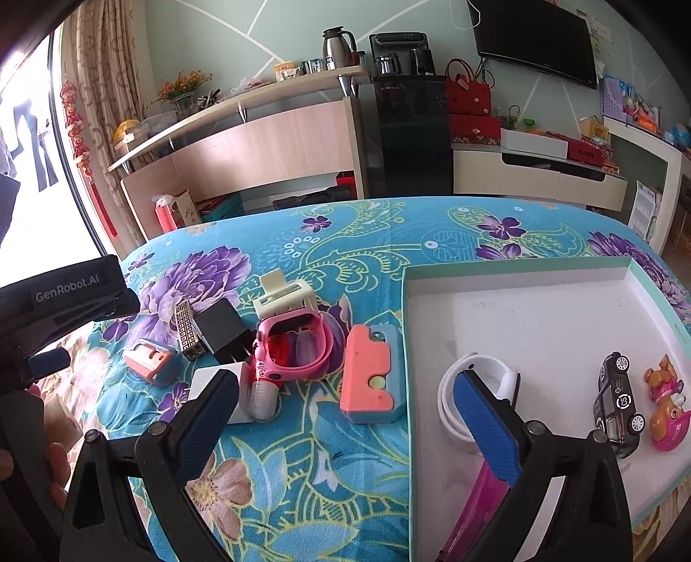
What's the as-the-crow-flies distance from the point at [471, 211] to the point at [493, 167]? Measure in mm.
1031

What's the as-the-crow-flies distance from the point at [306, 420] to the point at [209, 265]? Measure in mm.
270

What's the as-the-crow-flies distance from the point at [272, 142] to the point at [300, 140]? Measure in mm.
162

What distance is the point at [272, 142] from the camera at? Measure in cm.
122.5

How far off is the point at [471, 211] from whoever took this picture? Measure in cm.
32.1

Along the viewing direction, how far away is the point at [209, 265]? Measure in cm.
33.3

